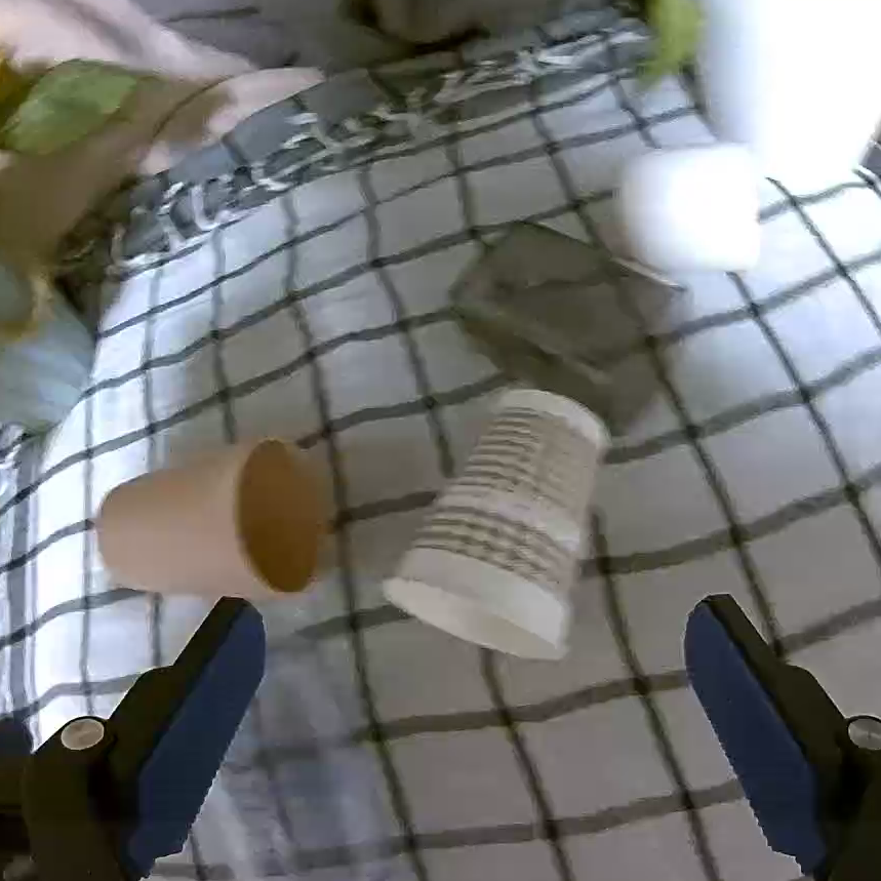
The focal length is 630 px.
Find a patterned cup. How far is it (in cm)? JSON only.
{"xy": [507, 521], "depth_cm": 21.1}
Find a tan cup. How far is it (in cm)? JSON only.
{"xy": [214, 521], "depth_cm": 23.5}
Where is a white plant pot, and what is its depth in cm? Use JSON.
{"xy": [804, 39], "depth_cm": 22.0}
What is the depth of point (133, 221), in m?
0.381
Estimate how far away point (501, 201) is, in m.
0.341
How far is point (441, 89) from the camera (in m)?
0.360
